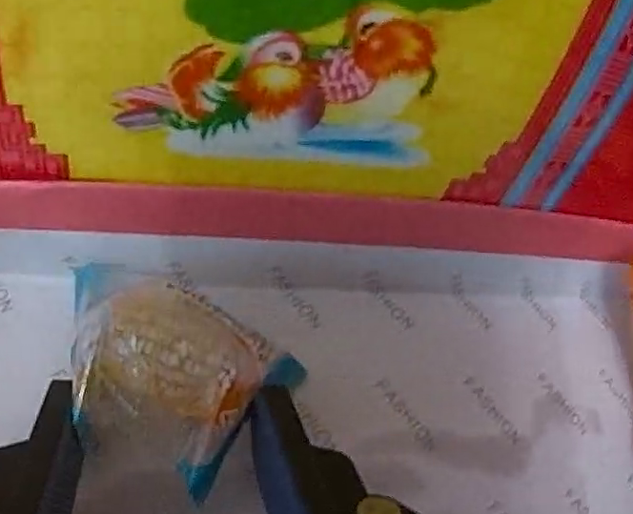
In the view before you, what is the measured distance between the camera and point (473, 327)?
6.48 inches

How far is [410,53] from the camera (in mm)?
110

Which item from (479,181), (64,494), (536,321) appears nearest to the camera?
(64,494)

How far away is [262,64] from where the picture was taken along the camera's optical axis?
10.6cm

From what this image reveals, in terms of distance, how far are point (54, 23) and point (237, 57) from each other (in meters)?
0.034

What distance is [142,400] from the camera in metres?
0.114

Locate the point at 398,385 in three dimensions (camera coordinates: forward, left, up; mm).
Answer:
(147, -22, -33)

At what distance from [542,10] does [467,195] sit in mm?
55

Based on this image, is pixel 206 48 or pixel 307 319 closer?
pixel 206 48

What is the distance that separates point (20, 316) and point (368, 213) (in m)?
0.089

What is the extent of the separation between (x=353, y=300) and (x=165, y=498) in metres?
0.072

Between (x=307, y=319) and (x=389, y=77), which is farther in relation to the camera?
(x=307, y=319)

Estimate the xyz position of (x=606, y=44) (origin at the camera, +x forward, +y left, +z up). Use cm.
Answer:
(11.2, -6.7, 4.5)

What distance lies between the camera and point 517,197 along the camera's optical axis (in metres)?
0.151

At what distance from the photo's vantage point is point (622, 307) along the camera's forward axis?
187 mm

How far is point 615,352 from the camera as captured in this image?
17.5 cm

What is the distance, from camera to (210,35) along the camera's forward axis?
99mm

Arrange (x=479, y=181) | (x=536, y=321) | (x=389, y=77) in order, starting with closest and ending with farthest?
(x=389, y=77) → (x=479, y=181) → (x=536, y=321)

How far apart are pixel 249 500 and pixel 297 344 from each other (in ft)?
0.137

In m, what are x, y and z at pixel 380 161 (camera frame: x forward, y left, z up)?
(0.133, -0.015, 0.022)

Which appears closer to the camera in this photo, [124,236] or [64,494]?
[64,494]

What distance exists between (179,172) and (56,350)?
5.1cm

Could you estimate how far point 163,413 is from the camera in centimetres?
11.6
